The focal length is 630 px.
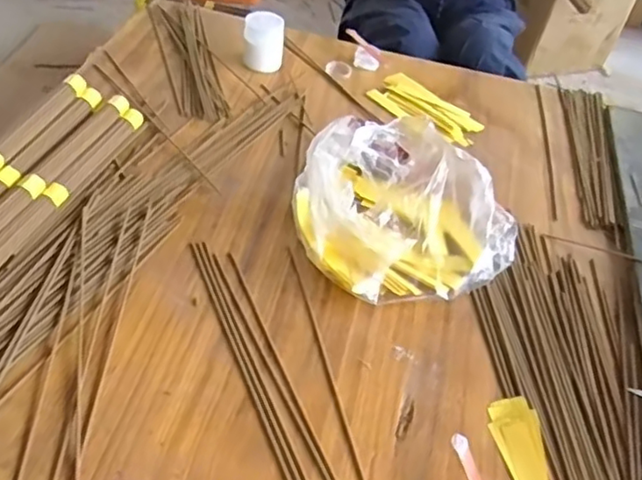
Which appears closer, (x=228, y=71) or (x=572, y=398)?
(x=572, y=398)

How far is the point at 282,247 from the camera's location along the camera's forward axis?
64.7cm

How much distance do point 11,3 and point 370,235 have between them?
173.4 cm

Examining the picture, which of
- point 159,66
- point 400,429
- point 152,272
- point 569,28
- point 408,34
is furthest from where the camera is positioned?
point 569,28

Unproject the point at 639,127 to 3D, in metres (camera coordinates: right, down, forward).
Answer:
(0.446, -0.158, 0.878)

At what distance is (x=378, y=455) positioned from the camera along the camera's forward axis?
501 mm

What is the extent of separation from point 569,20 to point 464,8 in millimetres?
702

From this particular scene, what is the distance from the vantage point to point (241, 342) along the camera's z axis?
1.830 ft

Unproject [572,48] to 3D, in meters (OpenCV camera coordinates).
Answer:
(0.722, -0.551, 1.802)

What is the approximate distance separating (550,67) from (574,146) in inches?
43.94

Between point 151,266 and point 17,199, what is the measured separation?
0.477ft

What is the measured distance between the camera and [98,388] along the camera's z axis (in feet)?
1.66

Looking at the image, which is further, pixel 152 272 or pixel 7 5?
pixel 7 5

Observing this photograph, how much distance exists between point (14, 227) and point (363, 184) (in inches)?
14.48

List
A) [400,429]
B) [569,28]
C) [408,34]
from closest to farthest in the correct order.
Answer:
[400,429] → [408,34] → [569,28]

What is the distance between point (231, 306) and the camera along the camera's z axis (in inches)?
23.02

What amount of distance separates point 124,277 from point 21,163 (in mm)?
166

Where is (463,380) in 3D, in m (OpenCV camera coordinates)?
(0.127, 0.125, 0.557)

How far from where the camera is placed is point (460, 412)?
21.05 inches

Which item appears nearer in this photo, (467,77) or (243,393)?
(243,393)

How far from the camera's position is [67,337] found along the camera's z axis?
534mm

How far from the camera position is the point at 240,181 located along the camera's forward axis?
0.71m

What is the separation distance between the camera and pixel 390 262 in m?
0.60
